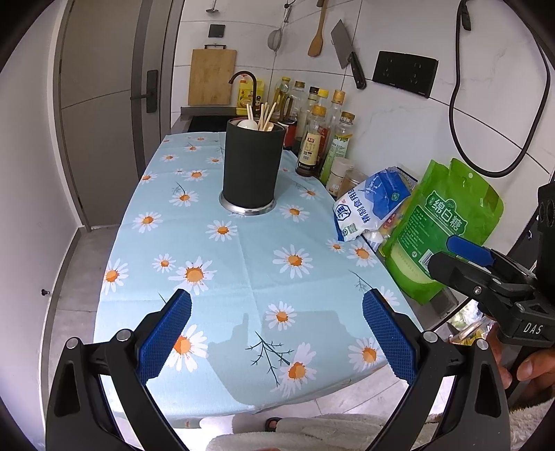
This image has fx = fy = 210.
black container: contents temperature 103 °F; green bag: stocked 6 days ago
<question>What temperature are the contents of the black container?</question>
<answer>The contents of the black container are at 103 °F.</answer>
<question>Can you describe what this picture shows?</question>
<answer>A kitchen counter or table with a light blue daisy-patterned cover holds a black container, bottles and bags, with utensils hanging on the white wall behind and black gripper fingers in the foreground.</answer>
<question>Give an estimate of the distance between pixel (193, 401) and the table at (243, 250). (in centimetres) No need to be exact. Spell it out.</question>
<answer>twenty-three centimetres</answer>
<question>what depth is the green bag at (447, 226) at
(in centimetres) No need to be exact. Spell it out.</question>
<answer>twenty-six centimetres</answer>
<question>Let me know the depth of the table at (243, 250). (in centimetres) No need to be exact. Spell it out.</question>
<answer>thirty-four centimetres</answer>
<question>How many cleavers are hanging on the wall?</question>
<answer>There is one cleaver hanging on the wall.</answer>
<question>Which of pixel (361, 404) or pixel (261, 226) is the shorter distance from the camera?</question>
<answer>pixel (261, 226)</answer>
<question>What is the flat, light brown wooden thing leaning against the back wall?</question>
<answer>A cutting board</answer>
